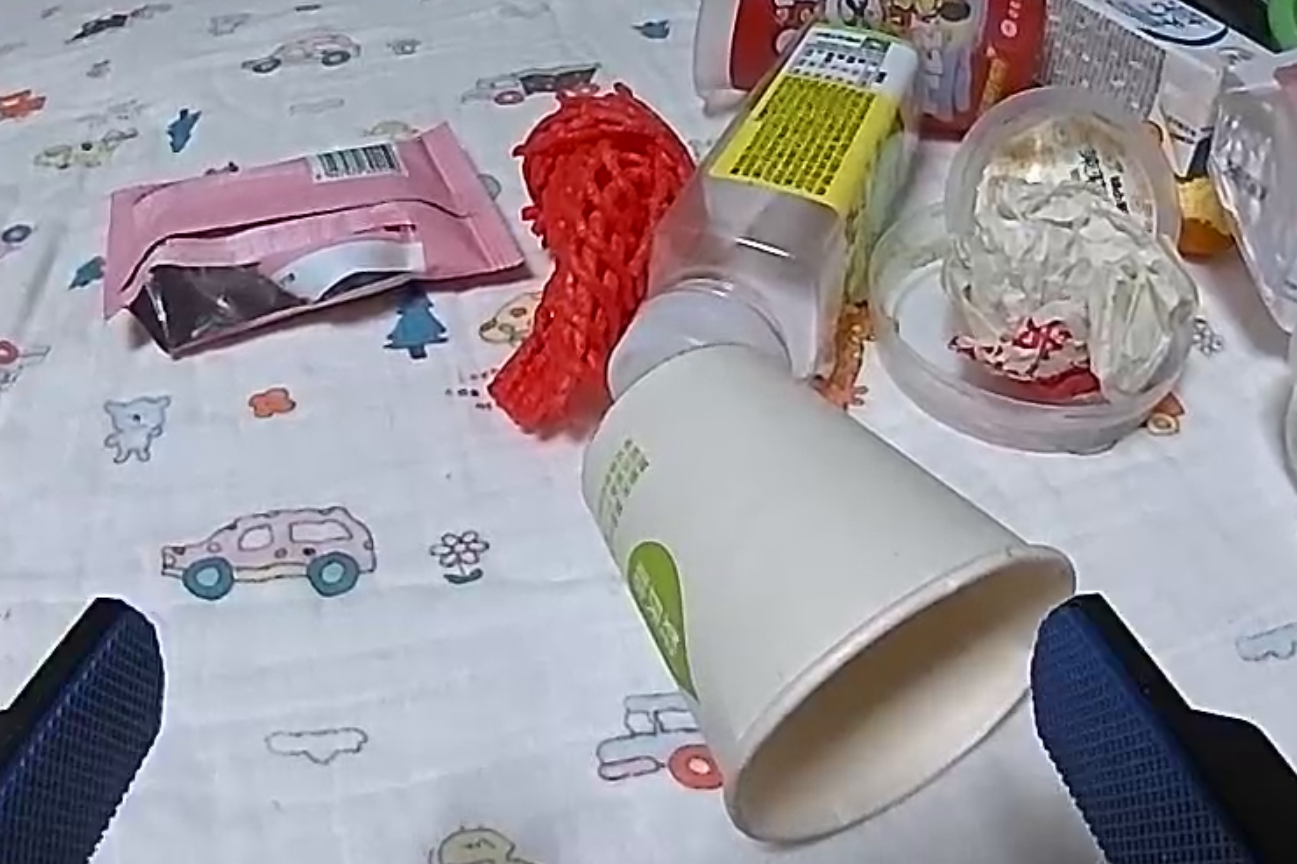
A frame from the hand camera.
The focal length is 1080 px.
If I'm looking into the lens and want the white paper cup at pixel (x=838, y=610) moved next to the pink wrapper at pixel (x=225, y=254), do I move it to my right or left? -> right
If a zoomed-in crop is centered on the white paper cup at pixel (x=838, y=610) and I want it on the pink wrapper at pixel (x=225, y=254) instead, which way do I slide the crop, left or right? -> left
